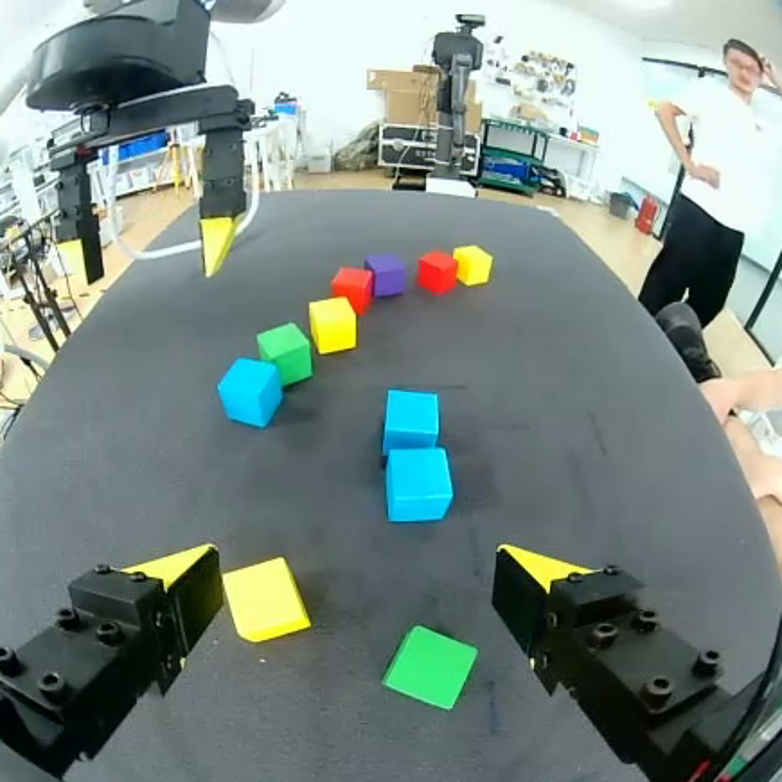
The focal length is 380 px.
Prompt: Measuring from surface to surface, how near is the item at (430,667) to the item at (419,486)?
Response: 0.064 meters.

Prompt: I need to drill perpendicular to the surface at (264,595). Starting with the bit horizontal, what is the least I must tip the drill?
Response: 89°.

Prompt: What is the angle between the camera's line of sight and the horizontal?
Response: 46°.

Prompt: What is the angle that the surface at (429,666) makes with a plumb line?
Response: 90°.

